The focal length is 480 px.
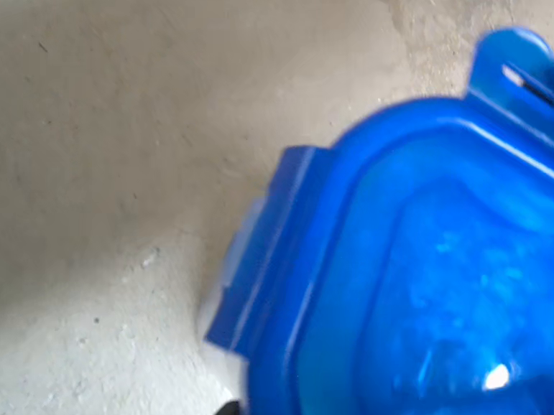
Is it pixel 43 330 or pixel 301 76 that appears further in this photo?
pixel 301 76

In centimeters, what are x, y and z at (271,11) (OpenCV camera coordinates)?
(-0.2, -9.2, 24.5)

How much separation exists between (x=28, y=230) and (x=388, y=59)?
0.172m

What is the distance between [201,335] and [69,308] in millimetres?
46

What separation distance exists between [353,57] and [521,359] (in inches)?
7.59

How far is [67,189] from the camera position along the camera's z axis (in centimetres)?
21.8

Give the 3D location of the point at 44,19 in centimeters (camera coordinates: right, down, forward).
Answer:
(-8.6, -7.1, 22.3)

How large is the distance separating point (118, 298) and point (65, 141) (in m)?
0.060

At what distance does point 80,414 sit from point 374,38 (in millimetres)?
199

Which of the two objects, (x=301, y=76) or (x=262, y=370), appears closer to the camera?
(x=262, y=370)

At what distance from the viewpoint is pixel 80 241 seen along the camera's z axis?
0.710ft

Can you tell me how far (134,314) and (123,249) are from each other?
24 mm

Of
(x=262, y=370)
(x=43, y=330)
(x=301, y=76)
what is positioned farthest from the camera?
(x=301, y=76)

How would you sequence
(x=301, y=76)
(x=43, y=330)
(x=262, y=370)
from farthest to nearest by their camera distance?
(x=301, y=76) → (x=43, y=330) → (x=262, y=370)

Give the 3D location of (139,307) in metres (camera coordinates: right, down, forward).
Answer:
(-0.048, 0.035, 0.218)

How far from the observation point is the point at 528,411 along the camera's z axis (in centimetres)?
8.9

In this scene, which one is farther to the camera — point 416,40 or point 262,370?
point 416,40

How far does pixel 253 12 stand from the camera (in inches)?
9.56

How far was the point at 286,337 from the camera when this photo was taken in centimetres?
8.7

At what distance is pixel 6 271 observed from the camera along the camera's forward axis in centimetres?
21.0

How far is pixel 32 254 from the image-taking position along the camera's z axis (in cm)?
21.3

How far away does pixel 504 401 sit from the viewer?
0.089 m

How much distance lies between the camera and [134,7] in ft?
0.758
